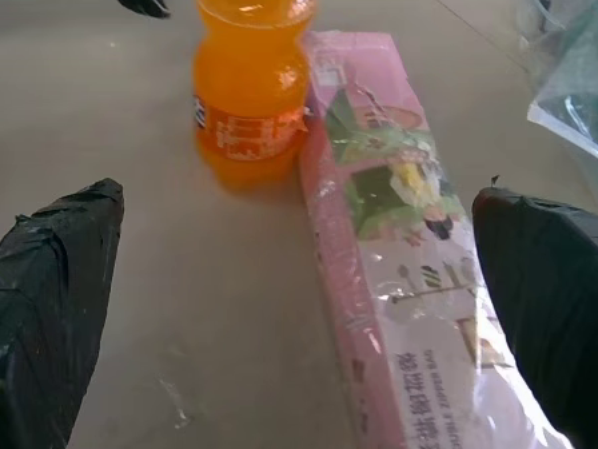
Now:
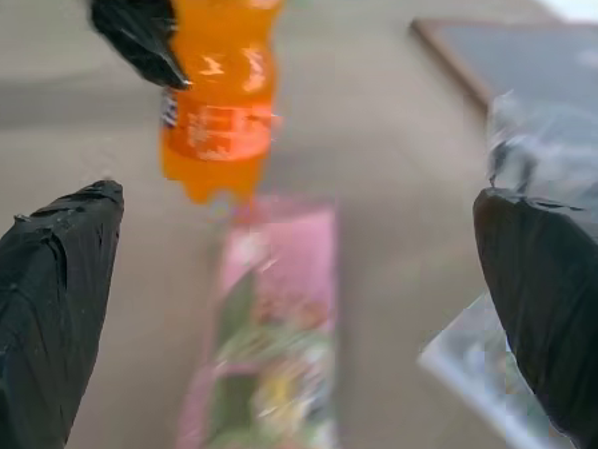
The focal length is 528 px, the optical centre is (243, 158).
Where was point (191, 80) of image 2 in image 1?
moved
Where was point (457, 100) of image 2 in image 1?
out of view
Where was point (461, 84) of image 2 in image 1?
out of view
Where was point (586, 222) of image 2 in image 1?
on the gripper
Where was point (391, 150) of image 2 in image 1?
out of view
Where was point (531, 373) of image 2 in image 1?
on the gripper
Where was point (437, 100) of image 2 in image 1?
out of view
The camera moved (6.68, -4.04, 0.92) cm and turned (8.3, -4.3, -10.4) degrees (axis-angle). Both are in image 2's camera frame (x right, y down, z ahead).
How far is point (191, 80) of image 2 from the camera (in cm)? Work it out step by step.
Same point in image 1: it moved, so can't triangulate
Depth: about 25.1 cm
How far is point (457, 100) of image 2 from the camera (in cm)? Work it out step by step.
Same point in image 1: out of view, so can't triangulate
Depth: about 49.2 cm
